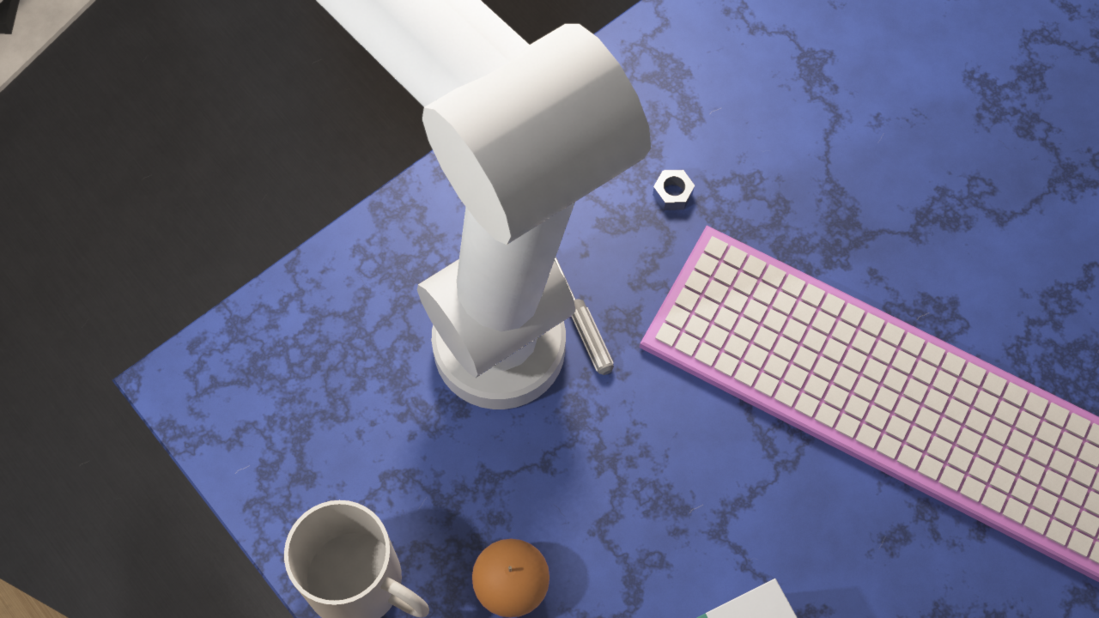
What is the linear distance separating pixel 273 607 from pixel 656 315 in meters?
0.923

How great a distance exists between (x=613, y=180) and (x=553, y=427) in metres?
0.244

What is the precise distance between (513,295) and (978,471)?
0.450 m

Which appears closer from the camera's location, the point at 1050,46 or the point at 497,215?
the point at 497,215

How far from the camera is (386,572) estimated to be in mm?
1066

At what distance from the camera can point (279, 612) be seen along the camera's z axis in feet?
6.290

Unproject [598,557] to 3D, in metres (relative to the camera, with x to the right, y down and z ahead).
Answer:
(0.041, 0.205, 1.164)

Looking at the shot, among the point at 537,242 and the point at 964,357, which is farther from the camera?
the point at 964,357

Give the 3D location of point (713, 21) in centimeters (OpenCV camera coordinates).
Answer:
(15.9, -27.8, 136.4)

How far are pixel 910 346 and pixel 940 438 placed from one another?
8.4 centimetres

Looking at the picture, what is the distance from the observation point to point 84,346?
2.062m

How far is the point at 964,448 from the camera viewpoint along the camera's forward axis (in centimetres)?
118.7

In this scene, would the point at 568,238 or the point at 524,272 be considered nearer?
the point at 524,272

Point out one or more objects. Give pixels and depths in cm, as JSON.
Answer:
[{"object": "screwdriver", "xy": [590, 335], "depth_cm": 122.3}, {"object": "mug", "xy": [347, 564], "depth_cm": 115.7}]

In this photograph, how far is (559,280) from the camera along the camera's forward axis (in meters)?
1.102

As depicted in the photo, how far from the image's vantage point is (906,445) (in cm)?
118.5

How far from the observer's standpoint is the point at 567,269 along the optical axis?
4.143 feet

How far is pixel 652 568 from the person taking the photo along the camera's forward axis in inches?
45.71
